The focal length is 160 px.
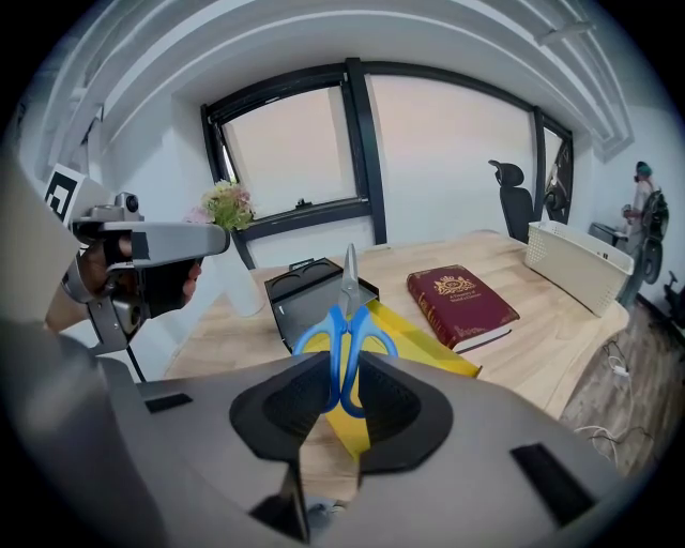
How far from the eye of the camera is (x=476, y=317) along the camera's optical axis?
0.788ft

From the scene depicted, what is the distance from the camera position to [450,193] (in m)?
0.947

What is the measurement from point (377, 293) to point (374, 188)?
0.744 m

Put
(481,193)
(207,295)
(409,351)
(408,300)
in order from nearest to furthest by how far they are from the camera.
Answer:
(409,351), (408,300), (207,295), (481,193)

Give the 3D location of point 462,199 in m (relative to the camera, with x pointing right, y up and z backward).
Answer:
(0.863, 0.531, -0.965)

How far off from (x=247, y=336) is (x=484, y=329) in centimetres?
51.4

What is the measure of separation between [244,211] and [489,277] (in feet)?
2.325

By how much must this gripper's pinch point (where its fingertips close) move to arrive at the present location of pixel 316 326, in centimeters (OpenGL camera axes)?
(-1.5, 1.1, -1.3)

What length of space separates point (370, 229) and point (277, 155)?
2.598ft

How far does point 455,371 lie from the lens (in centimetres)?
20.1

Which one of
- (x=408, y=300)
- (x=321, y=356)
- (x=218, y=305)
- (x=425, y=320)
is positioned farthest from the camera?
(x=218, y=305)

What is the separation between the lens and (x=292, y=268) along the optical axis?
0.663 m

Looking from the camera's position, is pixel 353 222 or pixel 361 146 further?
pixel 353 222

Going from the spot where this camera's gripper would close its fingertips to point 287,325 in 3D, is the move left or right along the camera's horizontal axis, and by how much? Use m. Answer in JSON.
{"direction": "left", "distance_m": 0.104}

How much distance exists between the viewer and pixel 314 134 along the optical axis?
2.707 ft

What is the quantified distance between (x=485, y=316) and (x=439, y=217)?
1007mm

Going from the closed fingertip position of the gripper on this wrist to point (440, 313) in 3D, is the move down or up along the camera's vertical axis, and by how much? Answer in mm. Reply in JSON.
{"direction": "down", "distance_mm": 24}

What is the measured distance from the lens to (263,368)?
7.3 centimetres

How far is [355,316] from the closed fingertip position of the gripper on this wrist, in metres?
0.029

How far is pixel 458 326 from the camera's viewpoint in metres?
0.236

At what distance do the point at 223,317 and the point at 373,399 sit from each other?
22.15 inches

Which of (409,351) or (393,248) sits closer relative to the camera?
(409,351)

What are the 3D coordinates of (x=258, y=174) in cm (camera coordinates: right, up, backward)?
(-58.4, 66.3, -92.7)

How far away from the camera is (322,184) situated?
101.0 cm

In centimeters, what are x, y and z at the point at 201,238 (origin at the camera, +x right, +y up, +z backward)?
(-11.2, 2.7, -10.1)

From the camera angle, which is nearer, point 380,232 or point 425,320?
point 425,320

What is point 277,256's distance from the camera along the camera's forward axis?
3.577 feet
